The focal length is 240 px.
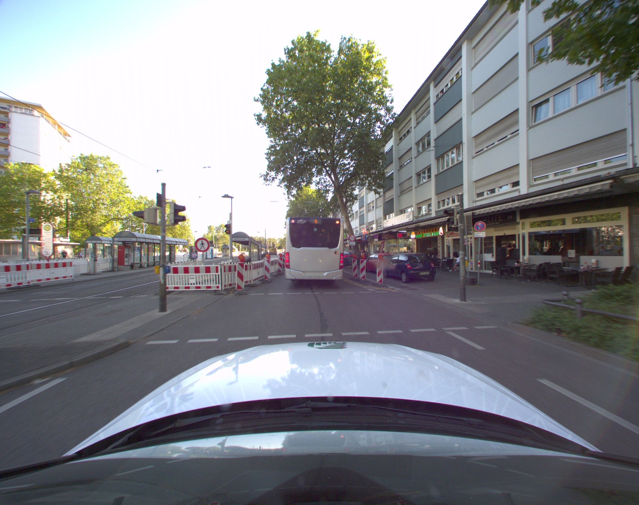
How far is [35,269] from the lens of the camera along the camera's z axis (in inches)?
425

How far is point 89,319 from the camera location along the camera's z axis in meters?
5.49

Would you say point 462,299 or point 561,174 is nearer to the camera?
point 462,299

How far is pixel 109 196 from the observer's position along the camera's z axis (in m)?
40.6

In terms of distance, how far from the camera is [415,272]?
39.0 feet

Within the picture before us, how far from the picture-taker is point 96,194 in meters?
39.1

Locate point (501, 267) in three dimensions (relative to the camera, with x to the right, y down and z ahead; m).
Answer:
(9.50, 0.85, 12.82)

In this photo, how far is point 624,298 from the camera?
176 inches

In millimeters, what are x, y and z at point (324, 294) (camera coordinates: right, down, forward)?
(0, 1602, 8978)

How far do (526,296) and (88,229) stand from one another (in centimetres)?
5937

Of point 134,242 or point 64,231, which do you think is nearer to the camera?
point 134,242

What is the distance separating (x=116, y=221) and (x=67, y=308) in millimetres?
52960

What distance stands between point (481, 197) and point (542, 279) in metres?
6.11

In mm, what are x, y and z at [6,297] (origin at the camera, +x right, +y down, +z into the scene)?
(-12091, 1737, 9089)

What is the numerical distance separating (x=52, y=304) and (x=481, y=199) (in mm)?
20008

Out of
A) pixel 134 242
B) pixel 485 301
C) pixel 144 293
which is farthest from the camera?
pixel 134 242

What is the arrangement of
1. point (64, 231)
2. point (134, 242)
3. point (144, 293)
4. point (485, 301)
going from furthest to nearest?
point (64, 231) → point (134, 242) → point (144, 293) → point (485, 301)

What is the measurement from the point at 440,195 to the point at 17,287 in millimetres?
23954

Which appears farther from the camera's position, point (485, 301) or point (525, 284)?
point (525, 284)

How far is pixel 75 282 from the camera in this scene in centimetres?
1240

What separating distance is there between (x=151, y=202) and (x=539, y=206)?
84.1 metres

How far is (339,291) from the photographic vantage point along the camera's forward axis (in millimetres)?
9664

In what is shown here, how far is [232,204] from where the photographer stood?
13.4m
